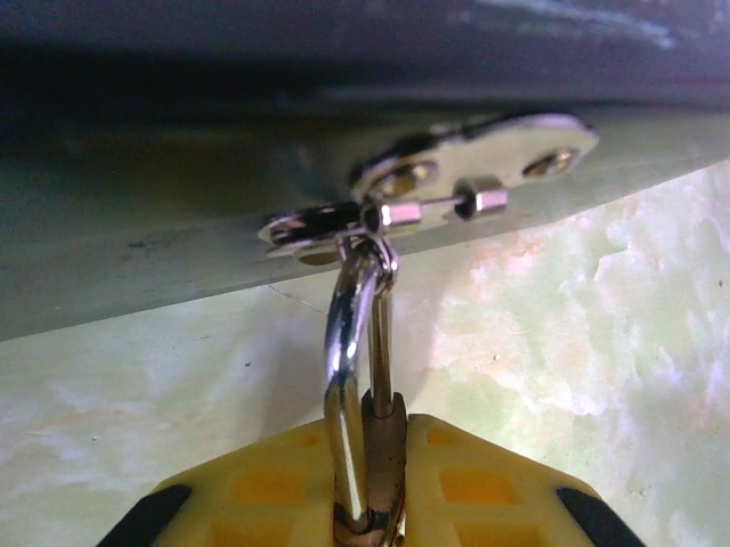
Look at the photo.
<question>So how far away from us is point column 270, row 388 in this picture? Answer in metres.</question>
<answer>0.101m</answer>
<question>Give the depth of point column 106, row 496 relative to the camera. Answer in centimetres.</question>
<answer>8.3cm</answer>
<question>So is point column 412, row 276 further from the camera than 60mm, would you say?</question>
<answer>yes</answer>
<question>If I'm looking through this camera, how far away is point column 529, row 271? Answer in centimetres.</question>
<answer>14.8cm</answer>
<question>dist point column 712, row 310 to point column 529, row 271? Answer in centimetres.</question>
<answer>11.3cm</answer>
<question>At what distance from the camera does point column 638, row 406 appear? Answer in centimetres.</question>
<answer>16.0cm</answer>
